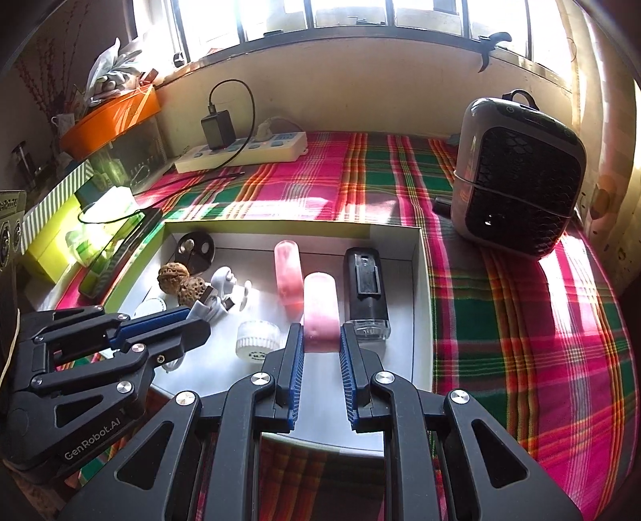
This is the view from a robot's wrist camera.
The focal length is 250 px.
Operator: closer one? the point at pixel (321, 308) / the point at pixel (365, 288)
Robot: point at pixel (321, 308)
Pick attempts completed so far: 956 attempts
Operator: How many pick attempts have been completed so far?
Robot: 956 attempts have been completed so far.
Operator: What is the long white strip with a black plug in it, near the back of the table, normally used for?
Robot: It is a power strip, used to plug several electrical devices into one outlet.
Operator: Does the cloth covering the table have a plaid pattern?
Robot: Yes, the tablecloth is plaid.
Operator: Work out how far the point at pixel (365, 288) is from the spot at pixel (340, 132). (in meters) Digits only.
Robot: 0.380
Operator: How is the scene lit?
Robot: Bright daylight from the windows
